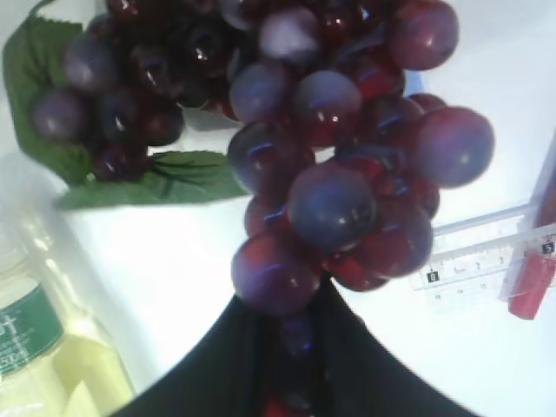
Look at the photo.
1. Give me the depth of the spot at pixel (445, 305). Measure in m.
Roughly 0.214 m from the viewpoint.
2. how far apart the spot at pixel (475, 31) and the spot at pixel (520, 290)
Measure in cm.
It comes to 11.9 cm.
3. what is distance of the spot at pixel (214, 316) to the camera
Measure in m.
0.227 m.
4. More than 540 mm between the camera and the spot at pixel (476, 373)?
No.
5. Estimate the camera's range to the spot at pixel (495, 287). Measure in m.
Somewhere near 0.207 m.
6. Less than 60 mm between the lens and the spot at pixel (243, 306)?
No.
